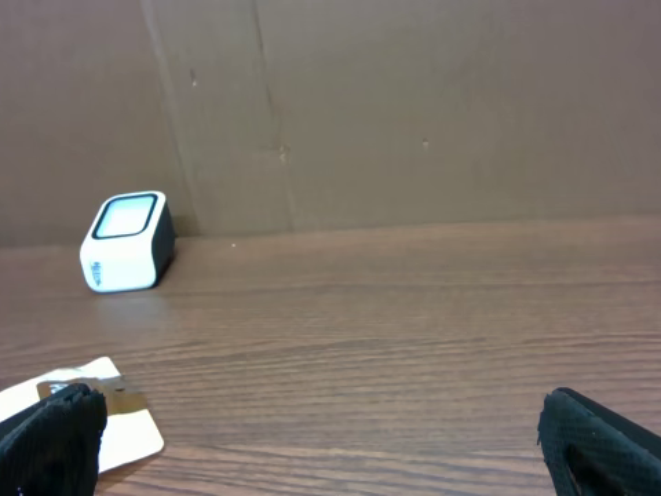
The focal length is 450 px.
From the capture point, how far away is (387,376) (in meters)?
0.362

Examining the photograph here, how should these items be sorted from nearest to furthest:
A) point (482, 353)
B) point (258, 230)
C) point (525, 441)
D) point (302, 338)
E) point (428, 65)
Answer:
point (525, 441), point (482, 353), point (302, 338), point (428, 65), point (258, 230)

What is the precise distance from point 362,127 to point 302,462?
413mm

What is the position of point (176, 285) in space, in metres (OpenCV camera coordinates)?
(-0.188, 0.047, 0.548)

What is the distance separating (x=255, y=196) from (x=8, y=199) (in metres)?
0.419

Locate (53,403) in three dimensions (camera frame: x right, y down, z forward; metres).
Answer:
(-0.051, 0.028, 0.081)

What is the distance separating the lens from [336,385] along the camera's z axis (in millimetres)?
361

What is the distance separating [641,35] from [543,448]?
1.852 ft

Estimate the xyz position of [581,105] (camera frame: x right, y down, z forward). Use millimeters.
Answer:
(299, -170, 527)

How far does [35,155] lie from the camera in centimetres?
67.2

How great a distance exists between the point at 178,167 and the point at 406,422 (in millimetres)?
487

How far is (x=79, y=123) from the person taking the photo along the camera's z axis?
2.088ft

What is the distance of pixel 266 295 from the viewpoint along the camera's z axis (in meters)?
0.501

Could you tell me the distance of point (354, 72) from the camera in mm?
549

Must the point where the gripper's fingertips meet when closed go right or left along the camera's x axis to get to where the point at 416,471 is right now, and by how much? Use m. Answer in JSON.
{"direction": "right", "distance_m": 0.055}

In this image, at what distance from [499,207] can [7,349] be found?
1.970ft

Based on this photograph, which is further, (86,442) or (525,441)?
(525,441)

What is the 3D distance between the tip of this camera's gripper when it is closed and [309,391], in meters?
0.274

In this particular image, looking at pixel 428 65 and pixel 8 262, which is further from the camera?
pixel 8 262

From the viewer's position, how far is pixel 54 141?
2.151 feet

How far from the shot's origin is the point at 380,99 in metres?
0.559

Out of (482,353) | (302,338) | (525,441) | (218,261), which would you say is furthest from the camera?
(218,261)

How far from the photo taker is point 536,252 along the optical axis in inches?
20.13

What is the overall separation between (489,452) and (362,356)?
13.1cm

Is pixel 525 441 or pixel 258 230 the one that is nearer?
pixel 525 441

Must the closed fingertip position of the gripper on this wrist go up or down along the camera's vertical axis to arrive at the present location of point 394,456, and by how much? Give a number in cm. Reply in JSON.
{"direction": "down", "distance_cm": 10.3}

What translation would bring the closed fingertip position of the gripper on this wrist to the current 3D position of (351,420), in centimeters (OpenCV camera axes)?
(1.6, 9.1, 23.0)
